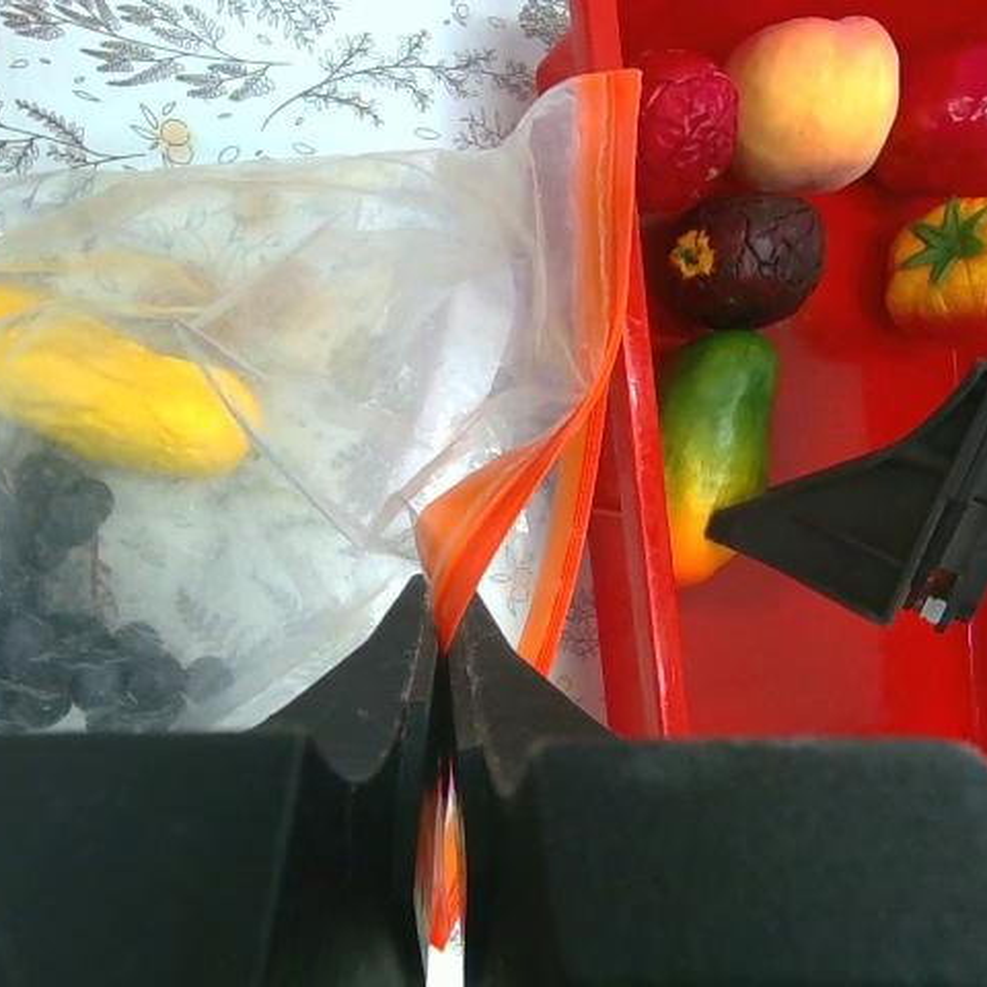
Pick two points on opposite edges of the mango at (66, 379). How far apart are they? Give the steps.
Actual size: about 4.7 cm
Edges: (43, 435), (94, 316)
Size in the image = sqrt((94 - 43)^2 + (435 - 316)^2) = 129 px
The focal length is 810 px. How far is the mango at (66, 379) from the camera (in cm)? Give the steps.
Distance from the camera = focal length * actual size / size in the image = 810 * 4.7 / 129 = 29.5 cm
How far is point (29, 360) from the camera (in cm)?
27.2
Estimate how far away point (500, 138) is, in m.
0.362
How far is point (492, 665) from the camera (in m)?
0.099
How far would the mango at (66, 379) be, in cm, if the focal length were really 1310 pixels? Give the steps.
Distance from the camera = focal length * actual size / size in the image = 1310 * 4.7 / 129 = 47.7 cm
